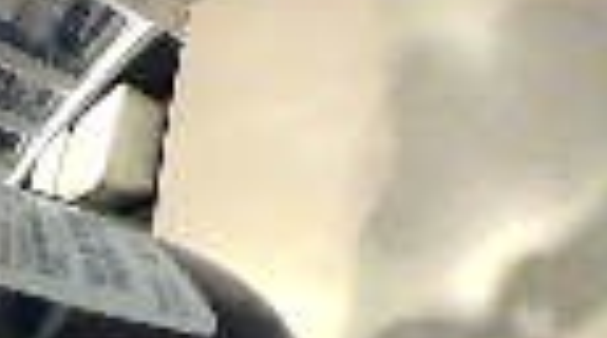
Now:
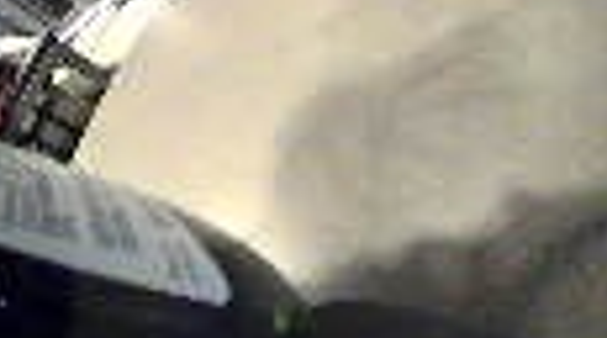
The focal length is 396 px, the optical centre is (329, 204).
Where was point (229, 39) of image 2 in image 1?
[273, 220]
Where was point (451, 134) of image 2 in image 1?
[500, 293]
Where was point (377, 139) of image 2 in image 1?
[449, 304]
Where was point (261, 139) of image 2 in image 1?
[353, 314]
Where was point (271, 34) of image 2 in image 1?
[315, 215]
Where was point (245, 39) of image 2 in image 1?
[290, 220]
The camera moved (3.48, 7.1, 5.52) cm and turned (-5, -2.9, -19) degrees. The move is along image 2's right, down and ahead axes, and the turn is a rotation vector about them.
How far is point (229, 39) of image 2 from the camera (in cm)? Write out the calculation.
In image 1: (273, 220)
Lens distortion: too large to triangulate
Depth ≈ 21.3 cm
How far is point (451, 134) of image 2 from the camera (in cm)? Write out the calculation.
In image 1: (500, 293)
Lens distortion: too large to triangulate
Depth ≈ 11.4 cm
